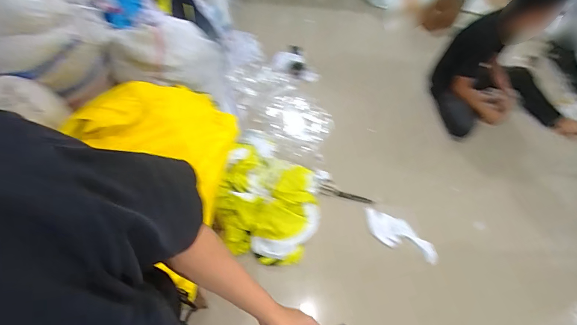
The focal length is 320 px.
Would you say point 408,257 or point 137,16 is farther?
point 408,257

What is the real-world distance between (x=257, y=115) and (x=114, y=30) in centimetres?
100.3

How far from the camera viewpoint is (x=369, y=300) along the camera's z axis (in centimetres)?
161.1

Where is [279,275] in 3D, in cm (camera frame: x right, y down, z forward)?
(-4.9, 59.6, 169.4)

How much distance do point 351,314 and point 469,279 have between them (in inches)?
23.90

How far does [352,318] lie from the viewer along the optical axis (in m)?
1.589

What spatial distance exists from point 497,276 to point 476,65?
1.273 meters

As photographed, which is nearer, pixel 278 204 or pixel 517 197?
pixel 278 204

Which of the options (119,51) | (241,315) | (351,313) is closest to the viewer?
(119,51)

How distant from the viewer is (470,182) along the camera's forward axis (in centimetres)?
194.2

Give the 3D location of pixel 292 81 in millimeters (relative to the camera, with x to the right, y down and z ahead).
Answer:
(28, -555, 2180)

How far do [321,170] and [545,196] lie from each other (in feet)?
4.402

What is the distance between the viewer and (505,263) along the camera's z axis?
5.317 feet

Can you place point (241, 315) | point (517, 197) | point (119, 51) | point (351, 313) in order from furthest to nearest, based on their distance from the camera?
1. point (517, 197)
2. point (351, 313)
3. point (241, 315)
4. point (119, 51)

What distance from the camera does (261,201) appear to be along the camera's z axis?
1.551 m

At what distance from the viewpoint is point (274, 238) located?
1474mm

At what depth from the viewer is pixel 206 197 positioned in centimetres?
86.1

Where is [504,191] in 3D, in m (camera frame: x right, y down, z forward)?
(1.274, 0.173, 1.887)

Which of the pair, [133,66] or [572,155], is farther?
[572,155]

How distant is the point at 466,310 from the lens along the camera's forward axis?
150.8 cm

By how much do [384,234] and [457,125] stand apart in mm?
961

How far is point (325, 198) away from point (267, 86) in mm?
818

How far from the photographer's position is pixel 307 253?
5.578ft
